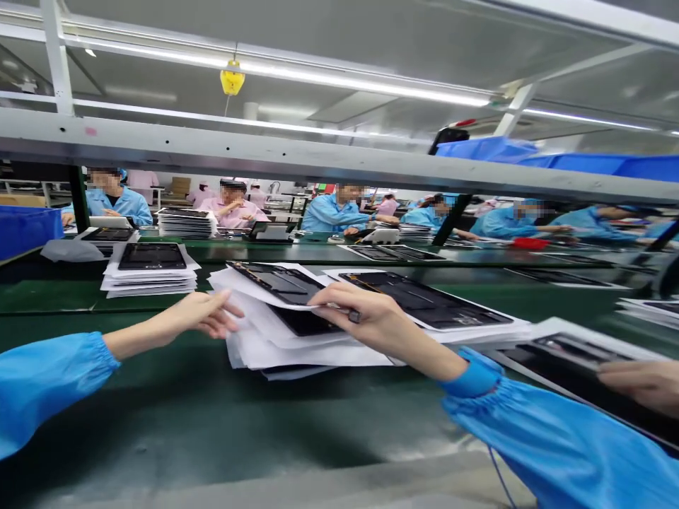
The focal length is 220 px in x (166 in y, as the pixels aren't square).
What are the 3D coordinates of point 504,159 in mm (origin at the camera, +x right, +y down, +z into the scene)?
(321, -279, 729)

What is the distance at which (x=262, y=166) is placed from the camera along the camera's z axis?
1.471 meters

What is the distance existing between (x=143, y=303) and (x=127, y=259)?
6.23 inches

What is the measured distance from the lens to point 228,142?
330 millimetres

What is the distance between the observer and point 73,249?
363 millimetres

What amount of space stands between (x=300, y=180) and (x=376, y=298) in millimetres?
1026

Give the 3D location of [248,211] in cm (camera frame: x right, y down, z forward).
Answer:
(-55.6, -38.9, 145.7)

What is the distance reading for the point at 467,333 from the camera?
0.501 metres

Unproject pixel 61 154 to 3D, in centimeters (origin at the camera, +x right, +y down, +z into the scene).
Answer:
(-93.6, -50.0, 45.0)

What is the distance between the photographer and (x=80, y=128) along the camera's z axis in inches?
7.41

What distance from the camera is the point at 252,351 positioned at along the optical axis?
281 mm

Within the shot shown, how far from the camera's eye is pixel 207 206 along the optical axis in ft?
4.164

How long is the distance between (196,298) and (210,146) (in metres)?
0.320

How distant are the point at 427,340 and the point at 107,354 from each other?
1.018 ft

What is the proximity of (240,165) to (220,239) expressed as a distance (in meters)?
0.682

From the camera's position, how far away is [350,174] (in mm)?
1830

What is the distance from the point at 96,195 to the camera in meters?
0.891
